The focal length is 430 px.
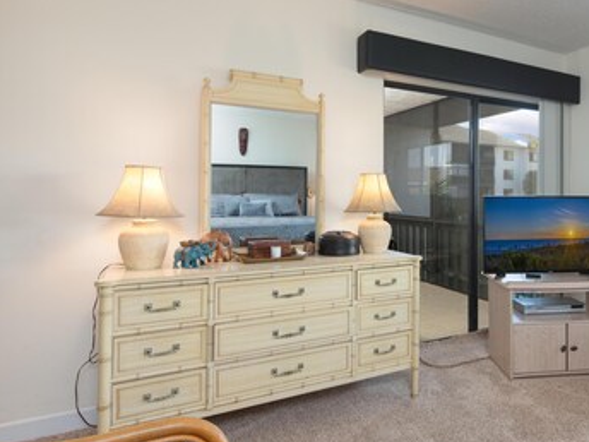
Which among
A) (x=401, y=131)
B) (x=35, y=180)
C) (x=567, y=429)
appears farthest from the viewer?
(x=401, y=131)

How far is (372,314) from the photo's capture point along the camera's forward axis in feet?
7.74

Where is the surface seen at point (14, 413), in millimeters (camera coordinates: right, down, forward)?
(-1247, 890, 2429)

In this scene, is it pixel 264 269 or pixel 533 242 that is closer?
pixel 264 269

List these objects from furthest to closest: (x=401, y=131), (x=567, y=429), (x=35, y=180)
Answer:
(x=401, y=131) > (x=35, y=180) > (x=567, y=429)

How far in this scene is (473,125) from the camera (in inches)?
129

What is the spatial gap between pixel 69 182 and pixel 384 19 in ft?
6.96

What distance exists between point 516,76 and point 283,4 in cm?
188

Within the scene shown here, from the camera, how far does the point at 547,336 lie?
249 cm

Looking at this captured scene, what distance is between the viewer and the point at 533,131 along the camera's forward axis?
136 inches

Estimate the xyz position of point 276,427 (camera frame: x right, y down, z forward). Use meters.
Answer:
(-0.05, 1.02, 2.27)

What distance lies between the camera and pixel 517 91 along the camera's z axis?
311 cm

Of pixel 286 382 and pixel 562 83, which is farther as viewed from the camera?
pixel 562 83

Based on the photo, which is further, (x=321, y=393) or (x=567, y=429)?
(x=321, y=393)

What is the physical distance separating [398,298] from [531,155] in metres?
2.13

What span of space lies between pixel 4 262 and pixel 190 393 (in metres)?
1.08

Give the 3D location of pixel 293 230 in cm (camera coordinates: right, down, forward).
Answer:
(3, 5, 270)

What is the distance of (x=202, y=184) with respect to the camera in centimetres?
257

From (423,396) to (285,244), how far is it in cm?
118

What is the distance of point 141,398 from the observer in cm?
204

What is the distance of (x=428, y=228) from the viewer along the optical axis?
3442mm

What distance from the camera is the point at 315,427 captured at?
223cm

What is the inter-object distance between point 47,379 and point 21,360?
145 mm
